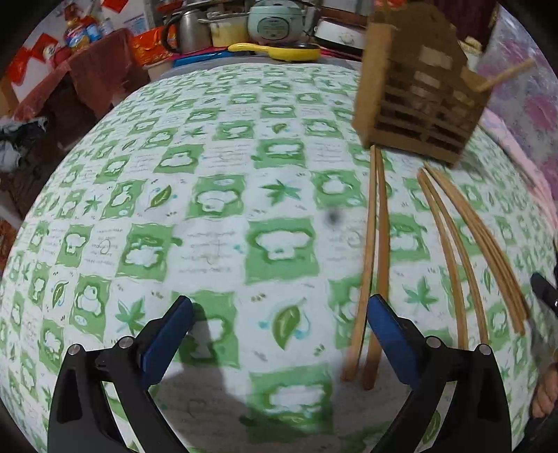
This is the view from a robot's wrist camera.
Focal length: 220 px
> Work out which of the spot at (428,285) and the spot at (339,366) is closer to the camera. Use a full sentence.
Of the two, the spot at (428,285) and the spot at (339,366), the one nearest the camera is the spot at (339,366).
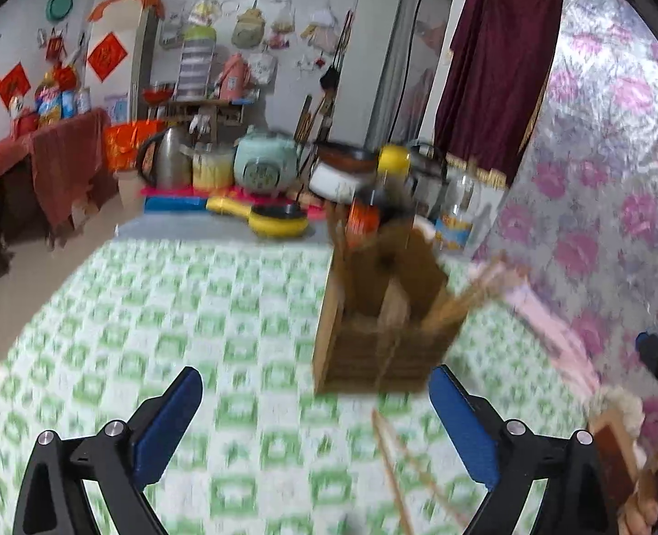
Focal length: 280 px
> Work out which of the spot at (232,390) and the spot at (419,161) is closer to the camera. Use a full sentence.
Of the two, the spot at (232,390) and the spot at (419,161), the one nearest the camera is the spot at (232,390).
